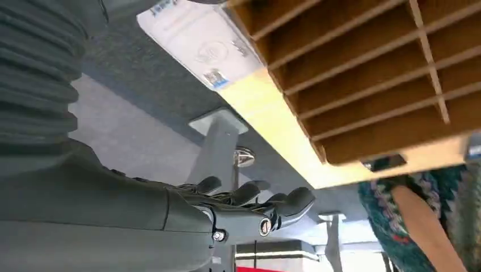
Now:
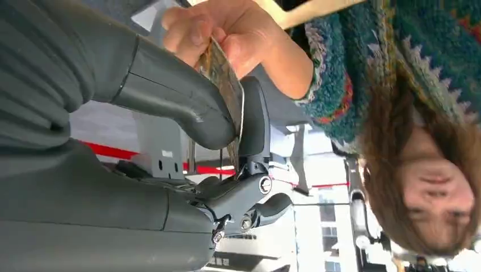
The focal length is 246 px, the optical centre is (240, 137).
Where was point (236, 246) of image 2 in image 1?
out of view
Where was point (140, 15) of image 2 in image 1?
[196, 122]
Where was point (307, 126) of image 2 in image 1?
[341, 216]
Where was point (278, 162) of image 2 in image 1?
[306, 251]
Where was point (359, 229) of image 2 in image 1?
out of view
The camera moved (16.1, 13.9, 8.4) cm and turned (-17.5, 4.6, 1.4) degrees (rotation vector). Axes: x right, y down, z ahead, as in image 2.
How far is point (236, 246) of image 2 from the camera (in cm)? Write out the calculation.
In image 1: out of view, so can't triangulate
Depth by eye ≈ 512.5 cm
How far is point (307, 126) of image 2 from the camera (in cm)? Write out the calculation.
In image 1: (341, 216)
Lens distortion: small
With the camera's turn undone = (341, 216) rotated by (17.5, -4.6, -1.4) degrees = (315, 135)
Shift in y = 135 − 126 = 9 px, too small to triangulate
Depth by eye ≈ 366.3 cm
